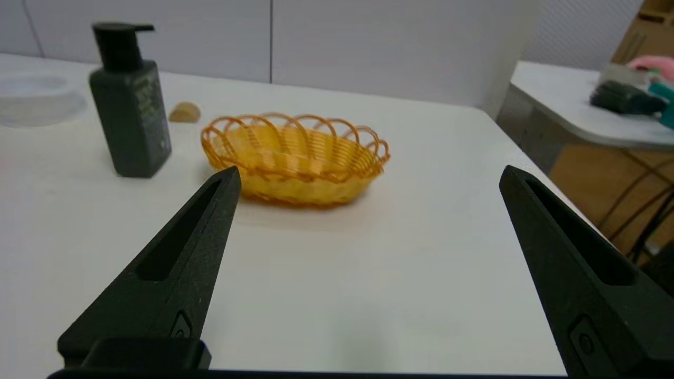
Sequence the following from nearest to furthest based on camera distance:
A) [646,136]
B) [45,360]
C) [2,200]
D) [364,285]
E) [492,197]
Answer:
[45,360] → [364,285] → [2,200] → [492,197] → [646,136]

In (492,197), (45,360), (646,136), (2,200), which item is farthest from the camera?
(646,136)

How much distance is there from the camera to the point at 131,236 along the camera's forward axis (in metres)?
0.28

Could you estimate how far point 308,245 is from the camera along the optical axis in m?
0.29

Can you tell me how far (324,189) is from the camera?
0.982 feet

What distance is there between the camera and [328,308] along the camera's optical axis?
0.24 metres

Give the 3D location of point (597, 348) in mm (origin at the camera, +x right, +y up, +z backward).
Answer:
(53, -32, -69)

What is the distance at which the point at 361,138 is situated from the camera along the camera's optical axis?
19.12 inches

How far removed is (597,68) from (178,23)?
147.6 centimetres

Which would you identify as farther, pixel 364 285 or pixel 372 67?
pixel 372 67

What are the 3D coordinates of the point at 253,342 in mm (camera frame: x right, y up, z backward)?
(-54, -94, -210)

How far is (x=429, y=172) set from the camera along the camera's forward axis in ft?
1.38

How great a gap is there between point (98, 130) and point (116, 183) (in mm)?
132

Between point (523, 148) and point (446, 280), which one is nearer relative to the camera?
point (446, 280)

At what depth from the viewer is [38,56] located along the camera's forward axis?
0.60 m

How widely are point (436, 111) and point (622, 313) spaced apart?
0.58 metres

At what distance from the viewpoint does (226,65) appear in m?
0.62

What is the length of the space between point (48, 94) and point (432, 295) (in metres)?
0.48

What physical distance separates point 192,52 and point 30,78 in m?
0.24

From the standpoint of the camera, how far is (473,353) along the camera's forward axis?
221mm

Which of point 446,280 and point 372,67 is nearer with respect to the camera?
point 446,280

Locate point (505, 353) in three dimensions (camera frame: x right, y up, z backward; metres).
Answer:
(0.110, -0.107, -0.224)

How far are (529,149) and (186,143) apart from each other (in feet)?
2.83
